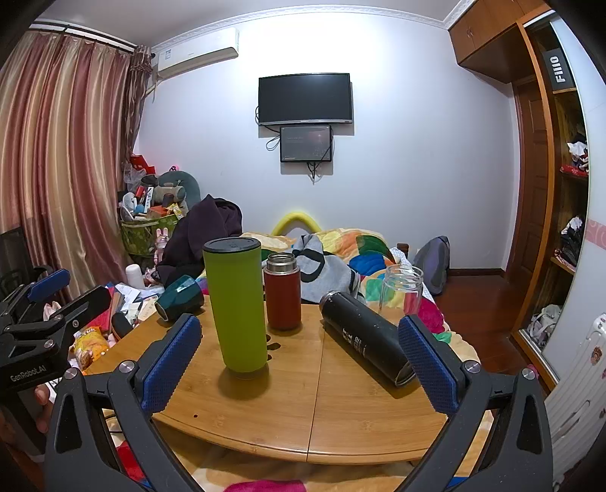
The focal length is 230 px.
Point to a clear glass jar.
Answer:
(401,290)

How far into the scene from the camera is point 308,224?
6.299 feet

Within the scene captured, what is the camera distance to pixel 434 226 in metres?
1.775

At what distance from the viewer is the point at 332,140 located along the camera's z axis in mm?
1681

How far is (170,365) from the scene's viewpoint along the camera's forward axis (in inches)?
2.93

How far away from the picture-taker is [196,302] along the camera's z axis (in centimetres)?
42.8

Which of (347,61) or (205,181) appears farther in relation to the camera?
(205,181)

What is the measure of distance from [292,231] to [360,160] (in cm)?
81.4

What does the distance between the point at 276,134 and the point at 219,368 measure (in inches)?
71.28

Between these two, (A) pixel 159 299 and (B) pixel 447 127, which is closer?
(A) pixel 159 299

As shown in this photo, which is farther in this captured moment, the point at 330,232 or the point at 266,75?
the point at 266,75

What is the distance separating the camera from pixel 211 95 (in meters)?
1.648

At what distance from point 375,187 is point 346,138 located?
45.8 cm

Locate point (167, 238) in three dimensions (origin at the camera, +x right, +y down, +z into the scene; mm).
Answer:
(-751, -74, 1201)

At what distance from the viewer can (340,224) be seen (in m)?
1.900

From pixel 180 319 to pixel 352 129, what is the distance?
1.886 m

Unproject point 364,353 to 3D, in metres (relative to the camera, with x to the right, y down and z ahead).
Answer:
(0.091, 0.139, 0.290)

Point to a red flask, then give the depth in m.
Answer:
[282,297], 0.372 m

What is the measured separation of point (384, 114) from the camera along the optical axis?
154.3 centimetres
